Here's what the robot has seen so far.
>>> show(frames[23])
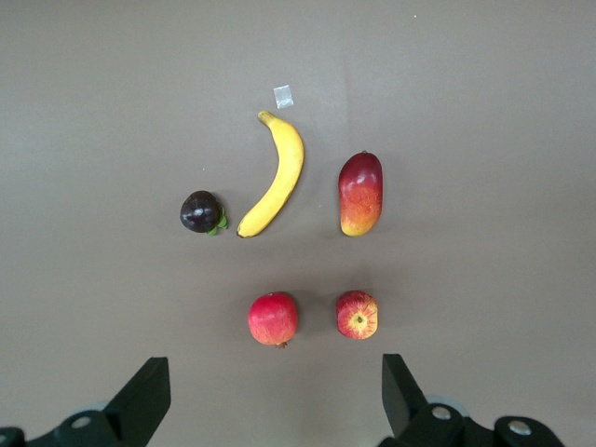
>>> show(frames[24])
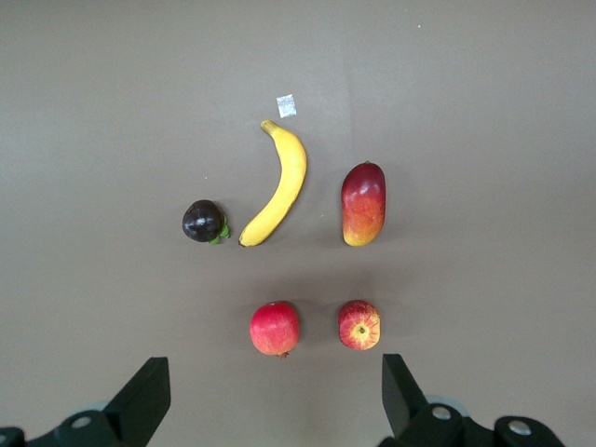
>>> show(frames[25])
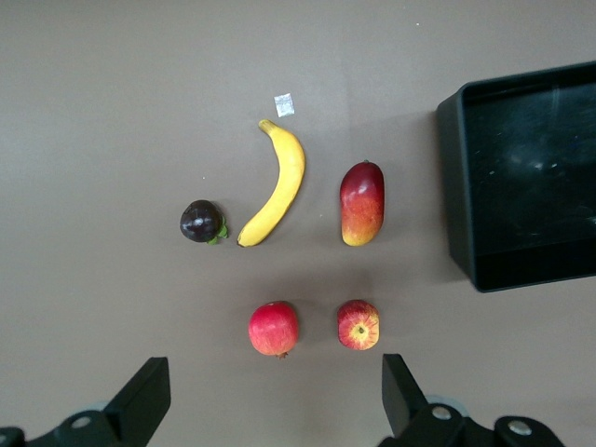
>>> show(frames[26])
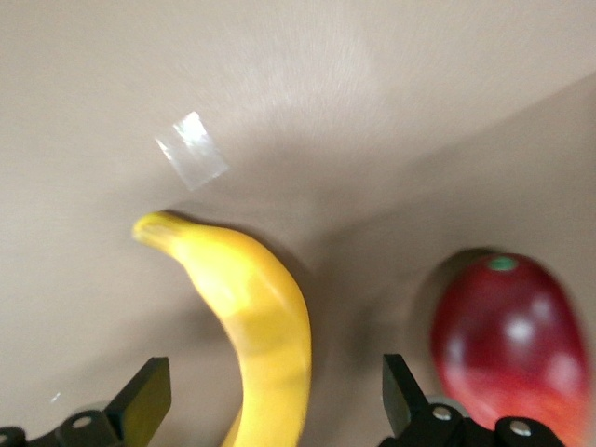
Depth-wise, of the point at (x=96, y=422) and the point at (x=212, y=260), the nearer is the point at (x=96, y=422).
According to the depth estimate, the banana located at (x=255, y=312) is 6 in from the camera.
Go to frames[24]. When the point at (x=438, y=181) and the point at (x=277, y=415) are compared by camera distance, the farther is the point at (x=277, y=415).
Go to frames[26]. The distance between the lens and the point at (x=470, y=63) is 6 in.
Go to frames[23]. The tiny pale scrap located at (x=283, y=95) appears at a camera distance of 21 in.
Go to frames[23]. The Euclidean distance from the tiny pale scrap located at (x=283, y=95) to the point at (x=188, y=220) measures 9 in.
